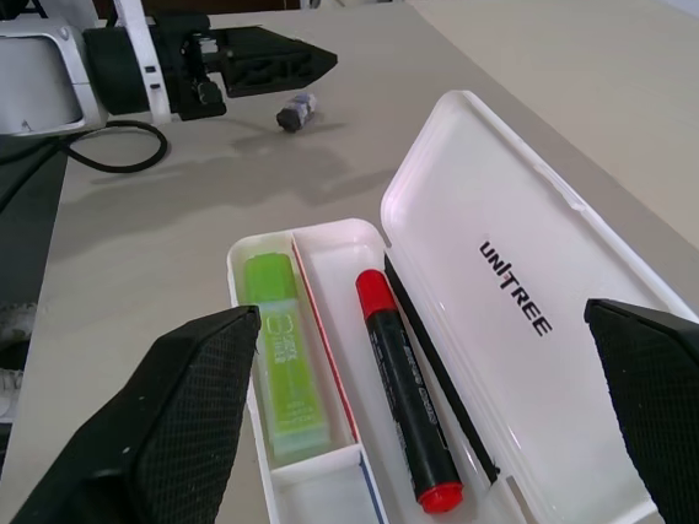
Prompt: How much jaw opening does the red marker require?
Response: 1.8 centimeters

